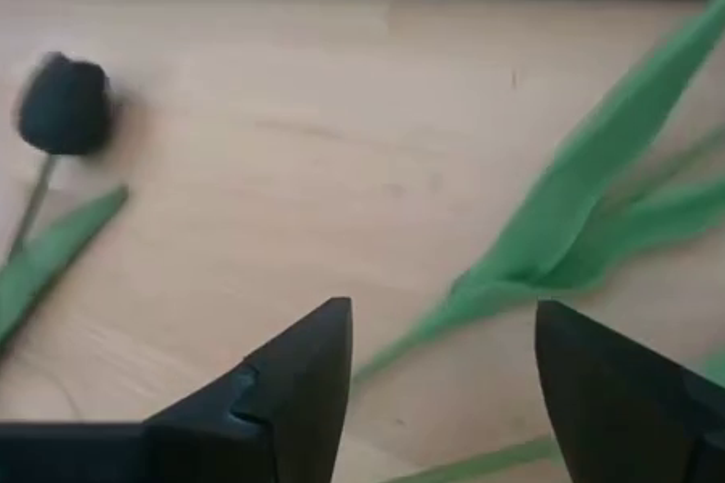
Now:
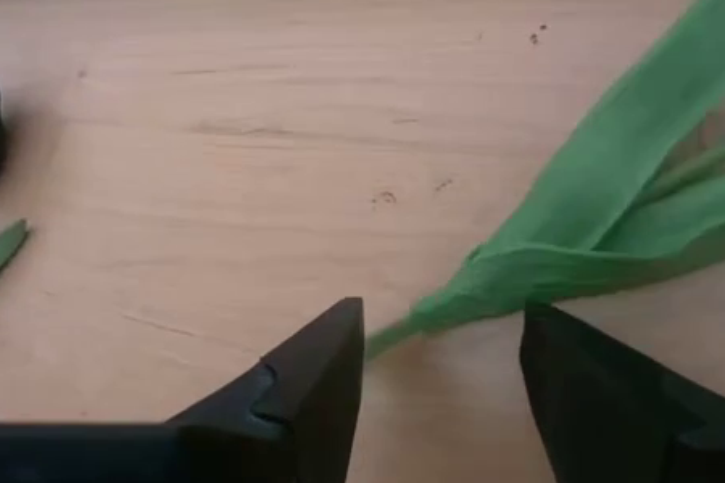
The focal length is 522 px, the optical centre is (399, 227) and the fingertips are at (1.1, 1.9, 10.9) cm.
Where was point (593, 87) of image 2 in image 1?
[555, 125]
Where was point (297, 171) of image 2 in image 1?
[332, 163]
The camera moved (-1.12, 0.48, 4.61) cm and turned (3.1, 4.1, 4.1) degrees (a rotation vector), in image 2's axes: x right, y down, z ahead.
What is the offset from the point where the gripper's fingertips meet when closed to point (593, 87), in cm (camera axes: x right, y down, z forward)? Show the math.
In image 1: (555, 125)
Lens distortion: small
Corrected for the turn = (555, 125) rotated by (-3.1, -4.1, -4.1) degrees = (507, 146)
Parallax in x = 507 - 593 = -86 px
Pixels from centre = 507 - 399 = 108 px
Depth = (focal length · move right - pixels from centre · move ahead) / parallax = (522 · (-1.12) - 108 · 4.61) / (-86) = (-584.64 - 497.88) / (-86) = -1082.52 / (-86) = 12.6 cm
Right of the camera = (x - centre x) · depth / focal length = (593 - 399) · 12.6 / 522 = 4.7 cm
Down from the camera = (y - centre y) · depth / focal length = (87 - 227) · 12.6 / 522 = -3.4 cm
From the fingertips = (right, down, depth) - fingertips = (4.7, -3.4, 12.6) - (1.1, 1.9, 10.9) = (3.6, -5.3, 1.7) cm
Would closing now pinch that exact spot? no
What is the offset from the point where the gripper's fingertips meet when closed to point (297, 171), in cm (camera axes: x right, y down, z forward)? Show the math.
In image 1: (332, 163)
Lens distortion: small
Corrected for the turn = (332, 163) rotated by (-3.1, -4.1, -4.1) degrees = (291, 197)
Parallax in y = 197 - 171 = 26 px
Pixels from centre = 197 - 227 = -30 px
Depth = (focal length · move down - pixels from centre · move ahead) / parallax = (522 · 0.48 - (-30) · 4.61) / 26 = (250.56 - (-138.3)) / 26 = 388.86 / 26 = 15.0 cm
Right of the camera = (x - centre x) · depth / focal length = (297 - 399) · 15.0 / 522 = -2.9 cm
Down from the camera = (y - centre y) · depth / focal length = (171 - 227) · 15.0 / 522 = -1.6 cm
From the fingertips = (right, down, depth) - fingertips = (-2.9, -1.6, 15.0) - (1.1, 1.9, 10.9) = (-4.0, -3.5, 4.1) cm
Would closing now pinch that exact spot? no
